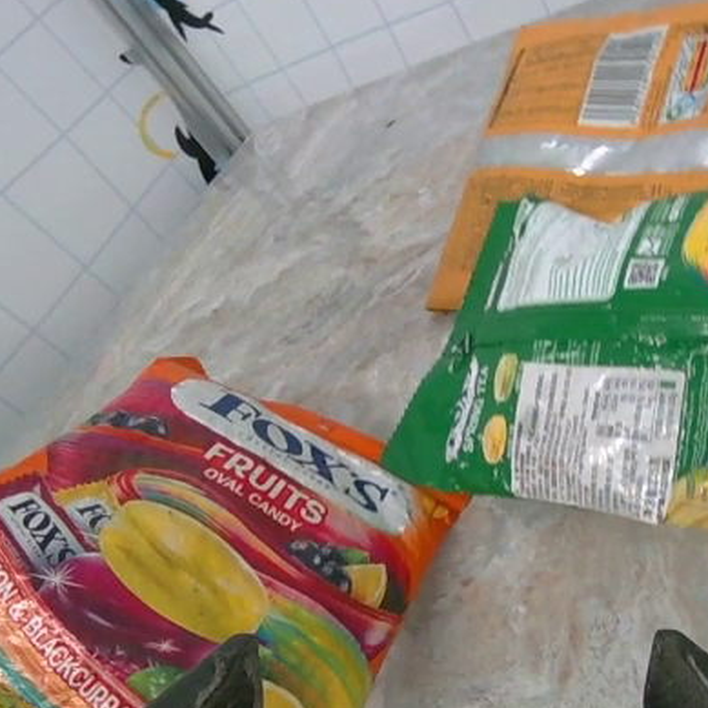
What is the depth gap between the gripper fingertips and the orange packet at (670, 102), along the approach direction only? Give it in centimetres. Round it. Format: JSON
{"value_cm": 25}
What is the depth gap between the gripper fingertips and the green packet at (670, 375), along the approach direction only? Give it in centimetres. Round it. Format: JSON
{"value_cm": 14}
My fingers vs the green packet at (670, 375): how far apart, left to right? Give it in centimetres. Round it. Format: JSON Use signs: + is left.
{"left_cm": -7}
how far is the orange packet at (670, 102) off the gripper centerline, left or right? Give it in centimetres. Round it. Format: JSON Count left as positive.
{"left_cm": -9}
